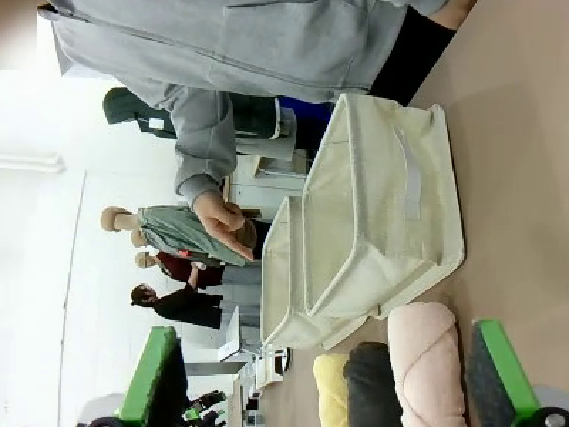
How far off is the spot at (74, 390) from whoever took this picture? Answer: 413.4 centimeters.
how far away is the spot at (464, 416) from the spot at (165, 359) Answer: 48.3 centimeters.
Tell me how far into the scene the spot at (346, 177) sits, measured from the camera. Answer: 79.0 centimeters.
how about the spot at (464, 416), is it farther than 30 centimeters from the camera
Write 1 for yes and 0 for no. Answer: 1
